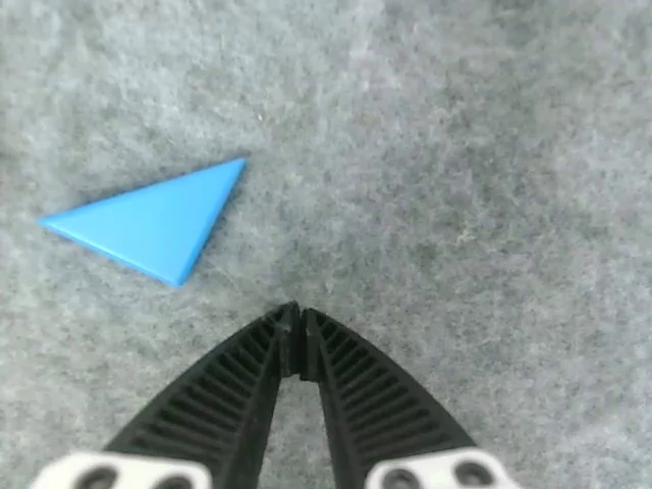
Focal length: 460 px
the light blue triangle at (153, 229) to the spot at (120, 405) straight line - 48 millimetres
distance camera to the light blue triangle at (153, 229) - 106 millimetres
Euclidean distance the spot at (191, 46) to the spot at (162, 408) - 81 millimetres
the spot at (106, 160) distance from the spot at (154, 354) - 50 millimetres
